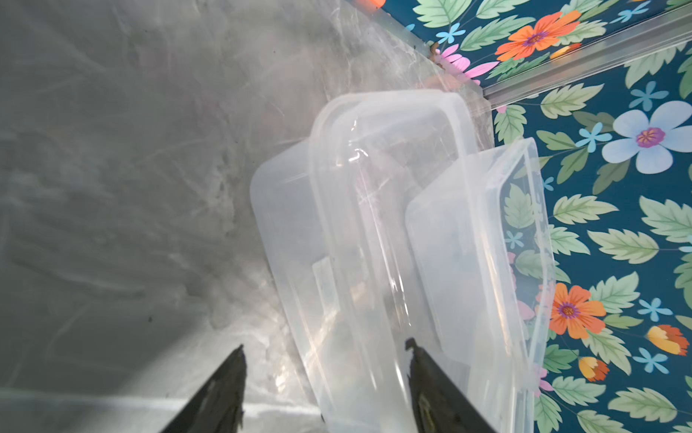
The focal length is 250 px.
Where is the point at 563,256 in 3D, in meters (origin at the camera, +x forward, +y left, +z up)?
(0.453, -0.375, -0.065)

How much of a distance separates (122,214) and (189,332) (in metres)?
0.051

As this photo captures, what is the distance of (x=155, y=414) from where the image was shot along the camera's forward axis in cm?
9.1

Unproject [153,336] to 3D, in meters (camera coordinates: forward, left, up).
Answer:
(0.092, 0.075, -0.044)

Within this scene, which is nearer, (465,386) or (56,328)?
(56,328)

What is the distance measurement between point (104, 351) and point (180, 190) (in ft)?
0.197

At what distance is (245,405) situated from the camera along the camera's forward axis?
0.116 meters

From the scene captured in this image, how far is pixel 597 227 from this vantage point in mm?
422

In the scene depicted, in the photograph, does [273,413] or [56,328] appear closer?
[56,328]

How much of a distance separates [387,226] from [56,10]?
0.637ft

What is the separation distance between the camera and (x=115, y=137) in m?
0.089

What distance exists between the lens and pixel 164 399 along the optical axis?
93 mm

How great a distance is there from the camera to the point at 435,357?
0.243 metres

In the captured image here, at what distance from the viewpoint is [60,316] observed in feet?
0.248

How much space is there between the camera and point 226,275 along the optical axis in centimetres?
11.3

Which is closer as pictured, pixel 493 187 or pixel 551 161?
pixel 493 187

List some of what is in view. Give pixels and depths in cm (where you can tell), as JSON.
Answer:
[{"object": "square box", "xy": [486, 240], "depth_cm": 16.9}, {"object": "rectangular box", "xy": [373, 225]}]

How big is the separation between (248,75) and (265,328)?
0.123 metres
